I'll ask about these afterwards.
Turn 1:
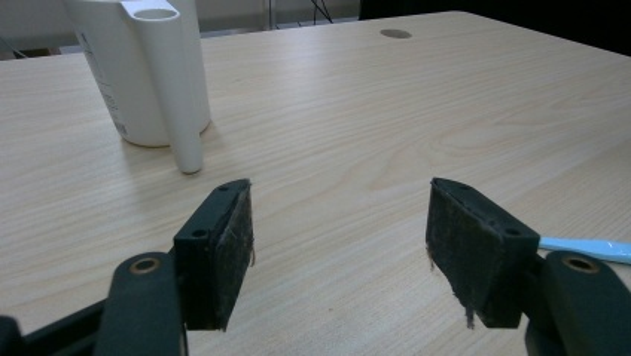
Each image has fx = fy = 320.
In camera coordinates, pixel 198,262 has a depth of 7 cm.
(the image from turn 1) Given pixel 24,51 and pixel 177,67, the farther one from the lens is pixel 24,51.
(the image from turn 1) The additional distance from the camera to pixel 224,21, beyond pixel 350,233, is 135 cm.
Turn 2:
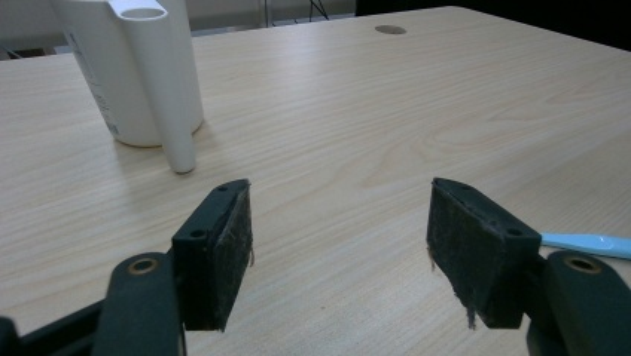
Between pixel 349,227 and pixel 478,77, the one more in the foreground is pixel 349,227.
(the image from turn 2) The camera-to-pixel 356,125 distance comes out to 27 cm.
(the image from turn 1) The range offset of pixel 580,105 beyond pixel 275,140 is 8 cm.
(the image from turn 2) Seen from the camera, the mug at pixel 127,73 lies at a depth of 19 cm.
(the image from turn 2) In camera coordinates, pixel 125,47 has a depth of 18 cm.
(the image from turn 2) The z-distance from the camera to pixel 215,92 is 30 cm.
